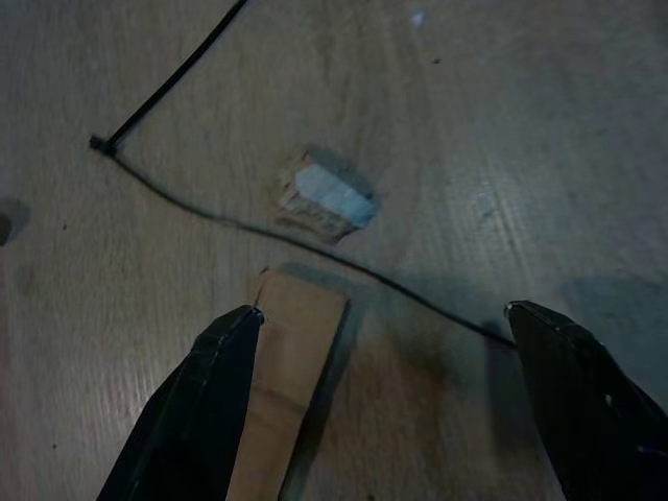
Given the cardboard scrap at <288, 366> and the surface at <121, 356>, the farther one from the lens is the surface at <121, 356>.
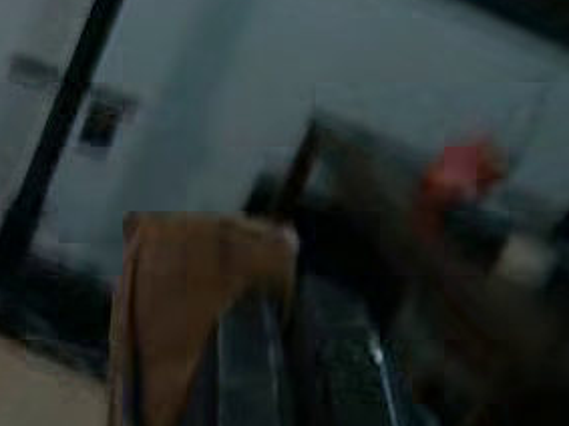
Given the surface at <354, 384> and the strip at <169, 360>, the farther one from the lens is the strip at <169, 360>.
